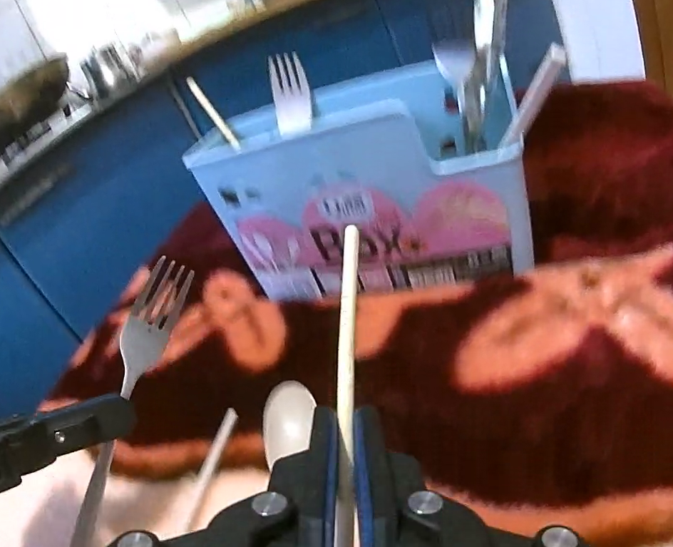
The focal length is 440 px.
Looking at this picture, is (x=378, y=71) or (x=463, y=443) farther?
(x=378, y=71)

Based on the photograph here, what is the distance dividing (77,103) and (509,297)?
1152 millimetres

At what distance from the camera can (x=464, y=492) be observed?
0.470 ft

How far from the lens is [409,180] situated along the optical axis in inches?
8.31

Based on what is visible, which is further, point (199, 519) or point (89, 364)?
point (89, 364)

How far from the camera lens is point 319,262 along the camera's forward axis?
26.5 centimetres

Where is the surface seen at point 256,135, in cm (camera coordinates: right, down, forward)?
(-5.5, -9.5, 28.9)

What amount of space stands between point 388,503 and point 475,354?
5.08 inches

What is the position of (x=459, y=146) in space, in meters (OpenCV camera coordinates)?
(0.074, -0.078, 0.251)

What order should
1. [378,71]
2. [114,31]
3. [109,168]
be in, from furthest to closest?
[114,31] → [378,71] → [109,168]

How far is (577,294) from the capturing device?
0.637ft

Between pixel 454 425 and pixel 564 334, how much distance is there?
0.067m

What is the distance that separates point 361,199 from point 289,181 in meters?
0.040

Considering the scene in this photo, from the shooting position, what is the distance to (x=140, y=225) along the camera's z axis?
2.267 ft

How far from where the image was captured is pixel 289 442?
0.187 m

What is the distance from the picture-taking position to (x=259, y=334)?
0.272m

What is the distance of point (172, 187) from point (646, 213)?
2.246 feet

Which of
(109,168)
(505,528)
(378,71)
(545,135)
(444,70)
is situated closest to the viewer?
(505,528)

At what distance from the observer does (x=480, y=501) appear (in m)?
0.137

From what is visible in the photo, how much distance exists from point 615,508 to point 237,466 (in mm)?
169

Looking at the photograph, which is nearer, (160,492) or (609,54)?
(160,492)

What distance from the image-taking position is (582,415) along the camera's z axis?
0.479 feet

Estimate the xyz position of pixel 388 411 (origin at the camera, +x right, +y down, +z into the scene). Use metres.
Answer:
(0.023, 0.061, 0.188)
